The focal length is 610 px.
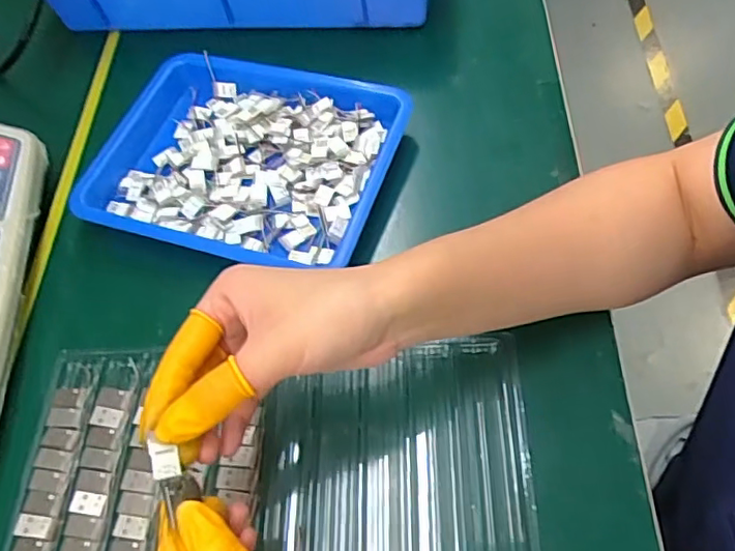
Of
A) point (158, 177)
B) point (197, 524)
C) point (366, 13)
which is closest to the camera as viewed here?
point (197, 524)

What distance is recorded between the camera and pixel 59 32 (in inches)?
22.36

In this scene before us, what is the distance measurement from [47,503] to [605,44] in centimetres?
179.0

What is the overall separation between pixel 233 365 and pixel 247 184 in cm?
21.7

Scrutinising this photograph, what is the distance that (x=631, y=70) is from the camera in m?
1.775

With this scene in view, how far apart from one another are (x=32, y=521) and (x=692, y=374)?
1092mm

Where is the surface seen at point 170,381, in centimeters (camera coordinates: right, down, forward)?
(-8.7, 4.7, 26.8)

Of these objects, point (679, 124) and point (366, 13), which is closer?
point (366, 13)

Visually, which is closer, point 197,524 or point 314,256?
point 197,524

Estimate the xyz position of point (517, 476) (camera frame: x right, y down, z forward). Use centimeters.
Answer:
(8.3, 11.1, 33.7)

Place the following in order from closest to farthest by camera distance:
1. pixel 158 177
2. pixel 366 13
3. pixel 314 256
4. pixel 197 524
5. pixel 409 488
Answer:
pixel 197 524 → pixel 409 488 → pixel 314 256 → pixel 158 177 → pixel 366 13

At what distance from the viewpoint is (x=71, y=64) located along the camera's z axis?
0.581 m

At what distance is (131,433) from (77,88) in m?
0.377

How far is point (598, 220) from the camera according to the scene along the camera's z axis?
0.337 m

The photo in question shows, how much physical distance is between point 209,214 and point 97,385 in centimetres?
13.6

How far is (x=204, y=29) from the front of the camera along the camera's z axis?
556mm

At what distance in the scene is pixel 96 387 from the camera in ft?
1.272

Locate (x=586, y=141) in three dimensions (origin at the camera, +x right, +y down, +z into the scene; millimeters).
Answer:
(533, -327, 1480)

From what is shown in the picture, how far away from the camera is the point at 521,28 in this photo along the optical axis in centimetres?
52.8

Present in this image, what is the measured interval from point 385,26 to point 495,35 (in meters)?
0.096

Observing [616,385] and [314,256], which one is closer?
[616,385]

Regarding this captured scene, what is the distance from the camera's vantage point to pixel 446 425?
0.356 m

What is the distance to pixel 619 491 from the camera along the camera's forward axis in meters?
0.326
